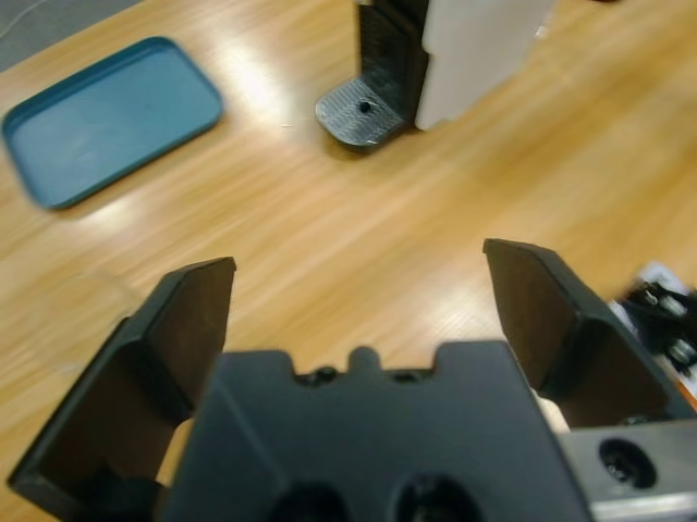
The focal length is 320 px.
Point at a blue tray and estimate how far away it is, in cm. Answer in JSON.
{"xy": [109, 113], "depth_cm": 38.1}
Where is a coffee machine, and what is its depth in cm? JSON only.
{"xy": [457, 54], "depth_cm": 30.9}
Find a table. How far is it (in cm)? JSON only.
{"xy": [361, 228], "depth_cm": 35.0}
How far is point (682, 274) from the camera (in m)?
0.34
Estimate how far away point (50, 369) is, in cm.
29.5
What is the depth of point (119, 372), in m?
0.07
